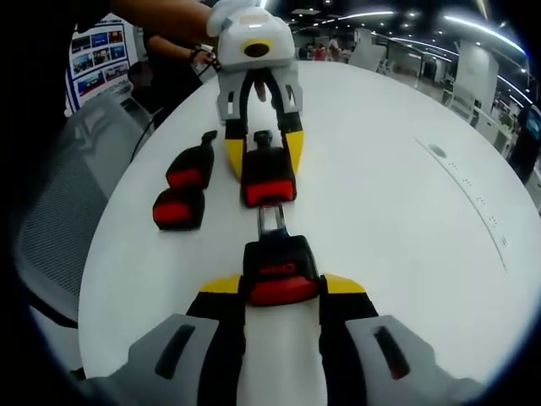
Which has the larger depth value, pixel 171,275 or pixel 379,214? pixel 379,214
Find the difference in distance from the camera, pixel 139,183 versus pixel 422,255. Use mm. Roughly is fine. Leave out the unit. 110
Which is closer to the camera if you compare pixel 133,281 and pixel 135,233? pixel 133,281
What's the distance from my viewpoint to pixel 372,86, in mm? Roughly is fine. Leave out the unit. 534
What's the distance between pixel 422,255 and pixel 171,275, in mm? Roughly is fine. Leave out the unit. 229
